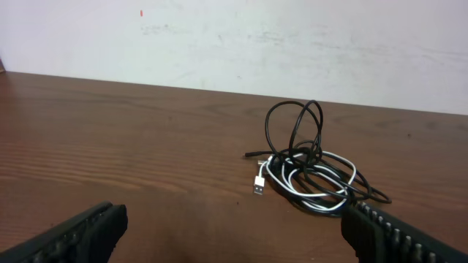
Q: fingers to the white plug at <260, 185> how far
Answer in inches.
A: 9.4 inches
